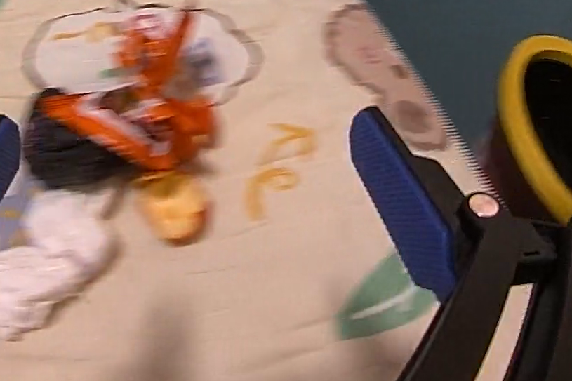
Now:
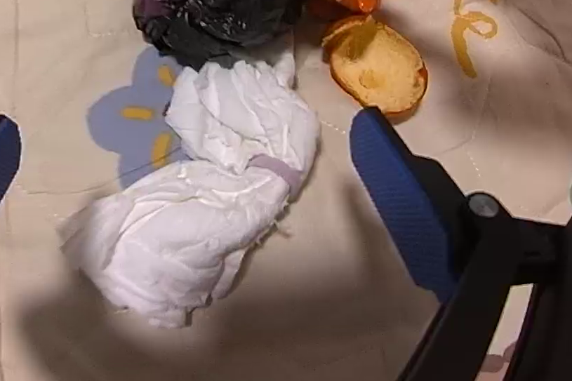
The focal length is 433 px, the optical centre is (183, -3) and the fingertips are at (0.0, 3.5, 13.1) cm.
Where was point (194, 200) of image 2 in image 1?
[25, 268]
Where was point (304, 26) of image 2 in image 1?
[129, 171]
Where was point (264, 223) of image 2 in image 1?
[62, 289]
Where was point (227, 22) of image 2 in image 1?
[60, 168]
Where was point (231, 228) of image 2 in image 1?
[40, 286]
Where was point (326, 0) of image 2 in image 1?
[128, 160]
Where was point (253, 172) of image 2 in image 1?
[61, 259]
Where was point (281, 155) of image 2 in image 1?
[81, 252]
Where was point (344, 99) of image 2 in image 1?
[145, 224]
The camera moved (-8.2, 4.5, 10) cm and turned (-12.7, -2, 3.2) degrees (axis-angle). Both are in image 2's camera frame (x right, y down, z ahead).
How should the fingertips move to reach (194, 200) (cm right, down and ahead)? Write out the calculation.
In image 1: (25, 268)
Lens distortion: too large to triangulate
Depth ≈ 14.0 cm
Right of the camera ≈ 0.4 cm
Down from the camera ≈ 7.1 cm
Offset = (right, down, depth) − fingertips = (0.4, 7.1, 14.0) − (0.0, 3.5, 13.1) = (0.4, 3.6, 0.9) cm
Between the fingers? no
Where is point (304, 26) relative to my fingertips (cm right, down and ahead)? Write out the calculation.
In image 1: (129, 171)
Lens distortion: large, but it mostly cancels out here
Without the rotation = (129, 171) rotated by (12.7, 2, -3.2) degrees = (154, 69)
Shift in x = 154 − 304 = -150 px
Pixels from centre = 154 − 183 = -29 px
Depth = (focal length × move right − pixels from centre × move ahead) ÷ shift = (433 × (-8.2) − (-29) × 10) ÷ (-150) = (-3550.6 − (-290)) ÷ (-150) = -3260.6 ÷ (-150) = 21.7 cm
Right of the camera ≈ 6.3 cm
Down from the camera ≈ 1.5 cm
Offset = (right, down, depth) − fingertips = (6.3, 1.5, 21.7) − (0.0, 3.5, 13.1) = (6.3, -2.0, 8.6) cm
Between the fingers? no
